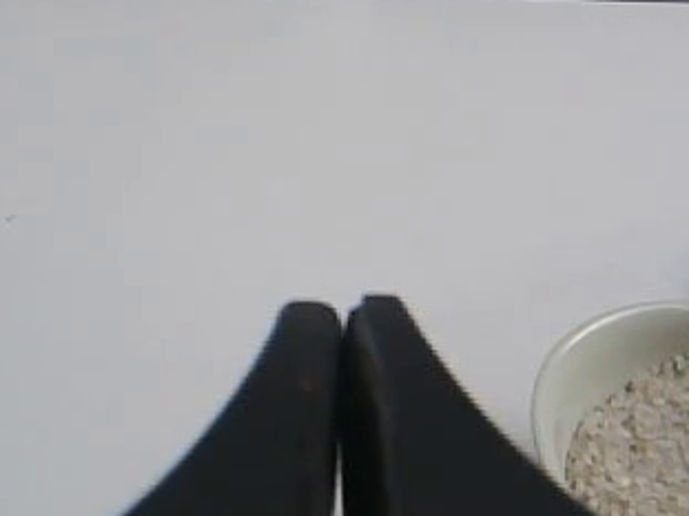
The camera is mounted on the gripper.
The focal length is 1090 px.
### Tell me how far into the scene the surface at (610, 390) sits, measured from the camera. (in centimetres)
Approx. 35.8 cm

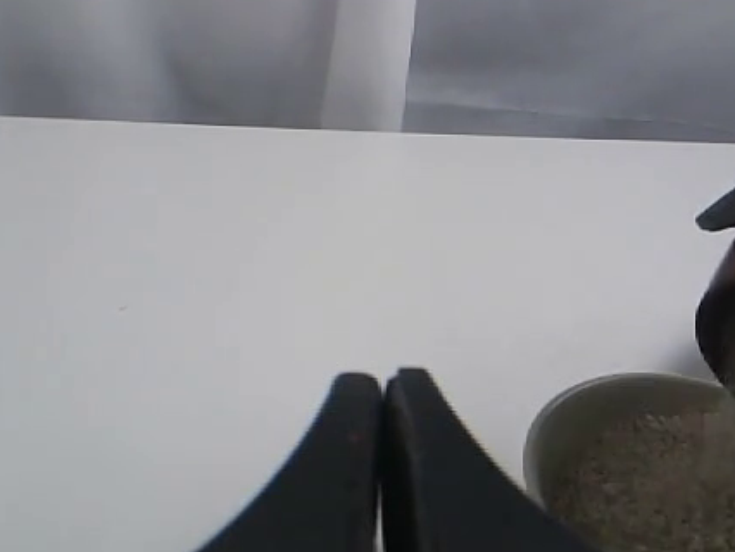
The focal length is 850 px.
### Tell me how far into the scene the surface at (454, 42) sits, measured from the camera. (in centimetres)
Approx. 69.2 cm

